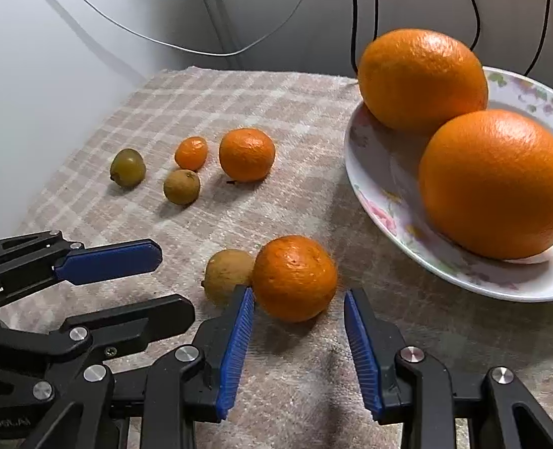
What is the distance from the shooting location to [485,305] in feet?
0.39

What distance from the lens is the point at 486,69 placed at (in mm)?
167

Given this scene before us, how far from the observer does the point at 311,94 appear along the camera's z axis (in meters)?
0.26

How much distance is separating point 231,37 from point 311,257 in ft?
1.61

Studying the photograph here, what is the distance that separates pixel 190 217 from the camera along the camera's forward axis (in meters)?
0.21

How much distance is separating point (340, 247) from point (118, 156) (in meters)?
0.20

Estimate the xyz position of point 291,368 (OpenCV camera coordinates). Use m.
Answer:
(0.006, 0.066, 0.131)

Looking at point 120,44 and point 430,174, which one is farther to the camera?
point 120,44

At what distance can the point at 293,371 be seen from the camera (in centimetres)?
13.0

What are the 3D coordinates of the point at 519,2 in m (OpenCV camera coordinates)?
(0.253, -0.236, 0.185)

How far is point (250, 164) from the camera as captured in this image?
19.0cm

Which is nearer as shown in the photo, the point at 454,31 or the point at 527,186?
the point at 527,186

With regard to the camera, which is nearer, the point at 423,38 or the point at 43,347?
the point at 43,347

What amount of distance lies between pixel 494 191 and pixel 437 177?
0.083ft

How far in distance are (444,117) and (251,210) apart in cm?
12.4

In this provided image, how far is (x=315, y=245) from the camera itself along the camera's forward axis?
13.6 centimetres

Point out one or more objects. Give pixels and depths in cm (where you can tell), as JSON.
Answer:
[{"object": "brown kiwi", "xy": [227, 275], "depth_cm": 14.5}, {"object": "white wall", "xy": [15, 24]}, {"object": "mandarin", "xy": [293, 276], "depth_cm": 12.2}]

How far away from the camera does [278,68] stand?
0.47 meters
